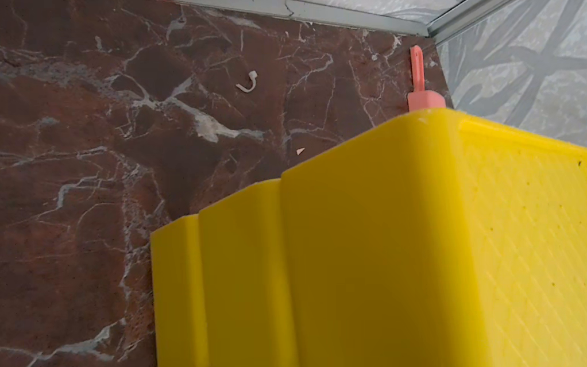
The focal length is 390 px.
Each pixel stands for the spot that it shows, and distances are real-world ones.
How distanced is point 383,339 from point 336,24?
42.1 cm

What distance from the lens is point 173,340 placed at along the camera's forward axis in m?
0.233

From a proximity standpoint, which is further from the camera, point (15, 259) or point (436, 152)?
point (15, 259)

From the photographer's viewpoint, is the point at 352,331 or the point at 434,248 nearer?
the point at 434,248

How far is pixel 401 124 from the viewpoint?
0.107 m

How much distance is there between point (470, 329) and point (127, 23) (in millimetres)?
304

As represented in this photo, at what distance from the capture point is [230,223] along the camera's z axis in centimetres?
18.4

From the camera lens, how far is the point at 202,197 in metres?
0.305

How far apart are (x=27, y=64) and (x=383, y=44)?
0.399m

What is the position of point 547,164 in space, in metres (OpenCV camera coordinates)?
(0.110, -0.008, 0.157)

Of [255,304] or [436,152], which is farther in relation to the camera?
[255,304]

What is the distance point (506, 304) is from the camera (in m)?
0.109

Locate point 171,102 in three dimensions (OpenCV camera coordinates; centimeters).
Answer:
(-9.2, -5.8, 30.8)

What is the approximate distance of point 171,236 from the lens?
23.9 cm

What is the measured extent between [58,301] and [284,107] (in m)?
0.233

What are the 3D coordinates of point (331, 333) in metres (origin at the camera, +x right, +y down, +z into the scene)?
(0.013, 0.047, 0.128)

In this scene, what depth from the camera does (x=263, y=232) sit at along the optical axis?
159 mm

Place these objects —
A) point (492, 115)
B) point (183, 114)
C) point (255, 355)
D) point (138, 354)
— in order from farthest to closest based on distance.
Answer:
1. point (492, 115)
2. point (183, 114)
3. point (138, 354)
4. point (255, 355)

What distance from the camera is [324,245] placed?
0.132 meters

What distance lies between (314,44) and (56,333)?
0.336 meters

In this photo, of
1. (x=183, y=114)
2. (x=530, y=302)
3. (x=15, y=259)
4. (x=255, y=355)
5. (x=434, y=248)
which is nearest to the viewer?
(x=434, y=248)

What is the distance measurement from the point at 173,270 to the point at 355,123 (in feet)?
0.899

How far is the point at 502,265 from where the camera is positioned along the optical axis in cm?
11.3
